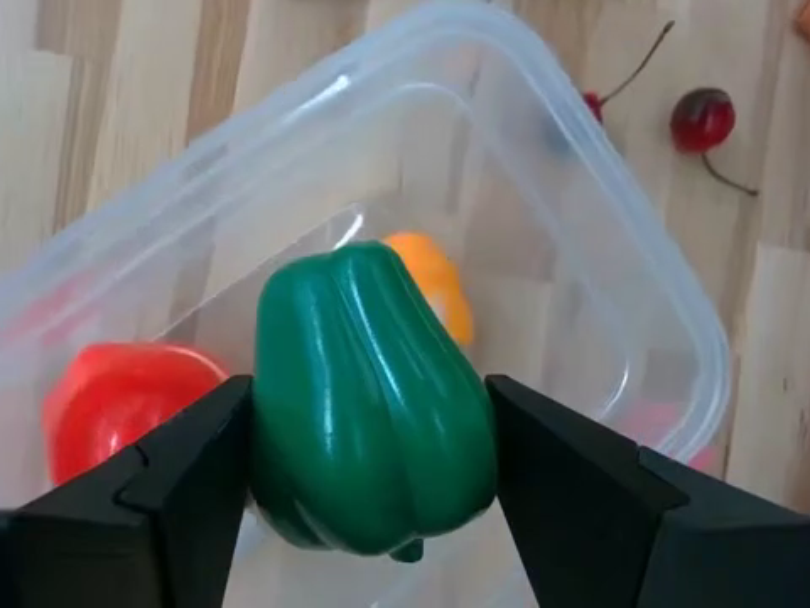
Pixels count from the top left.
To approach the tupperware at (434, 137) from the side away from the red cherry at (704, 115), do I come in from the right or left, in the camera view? left
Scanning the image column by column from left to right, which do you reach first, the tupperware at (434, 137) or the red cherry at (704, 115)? the tupperware
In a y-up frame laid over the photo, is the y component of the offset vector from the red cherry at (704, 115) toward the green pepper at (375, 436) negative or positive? negative
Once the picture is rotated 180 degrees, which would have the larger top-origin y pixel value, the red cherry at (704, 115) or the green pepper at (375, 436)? the red cherry
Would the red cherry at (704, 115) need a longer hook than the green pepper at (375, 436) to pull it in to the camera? yes
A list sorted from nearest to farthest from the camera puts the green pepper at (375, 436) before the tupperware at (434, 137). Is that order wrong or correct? correct
